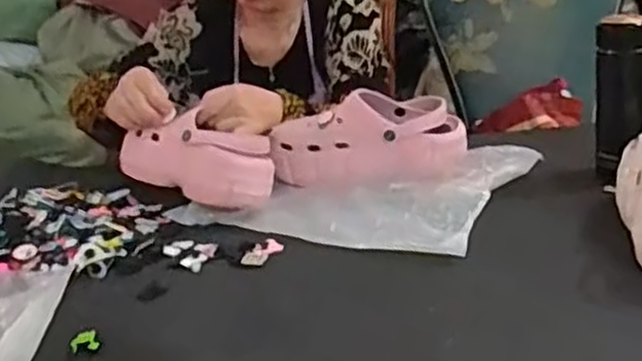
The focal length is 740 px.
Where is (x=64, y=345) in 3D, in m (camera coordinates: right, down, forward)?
(-0.224, 0.144, 0.675)

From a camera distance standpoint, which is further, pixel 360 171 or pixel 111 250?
pixel 360 171

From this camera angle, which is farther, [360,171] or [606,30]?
[360,171]

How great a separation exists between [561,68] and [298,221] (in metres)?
0.985

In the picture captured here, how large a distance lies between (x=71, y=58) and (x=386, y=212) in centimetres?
215.6

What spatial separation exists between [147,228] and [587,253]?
0.514m

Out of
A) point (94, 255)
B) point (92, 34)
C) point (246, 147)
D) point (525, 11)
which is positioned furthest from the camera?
point (92, 34)

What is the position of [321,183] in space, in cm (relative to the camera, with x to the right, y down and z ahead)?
(0.1, 0.4, 96.6)

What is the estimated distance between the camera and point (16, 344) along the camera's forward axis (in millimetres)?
613

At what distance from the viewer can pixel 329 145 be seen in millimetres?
950

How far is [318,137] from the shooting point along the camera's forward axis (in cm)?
95.3

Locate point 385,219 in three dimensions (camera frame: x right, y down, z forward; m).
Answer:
(0.070, 0.042, 0.796)

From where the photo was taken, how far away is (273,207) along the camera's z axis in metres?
0.904

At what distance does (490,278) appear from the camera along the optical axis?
70.5 centimetres

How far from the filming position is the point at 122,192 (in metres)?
1.022

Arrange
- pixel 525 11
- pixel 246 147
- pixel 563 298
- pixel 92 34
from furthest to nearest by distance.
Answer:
pixel 92 34, pixel 525 11, pixel 246 147, pixel 563 298

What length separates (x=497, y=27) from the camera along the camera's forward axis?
5.155 feet

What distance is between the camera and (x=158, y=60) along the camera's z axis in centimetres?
126.3

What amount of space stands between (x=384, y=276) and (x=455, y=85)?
0.972 metres

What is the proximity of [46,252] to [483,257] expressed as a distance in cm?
48.7

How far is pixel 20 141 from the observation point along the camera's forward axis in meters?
2.277

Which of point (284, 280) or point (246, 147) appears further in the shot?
point (246, 147)

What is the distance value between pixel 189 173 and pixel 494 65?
2.980 feet
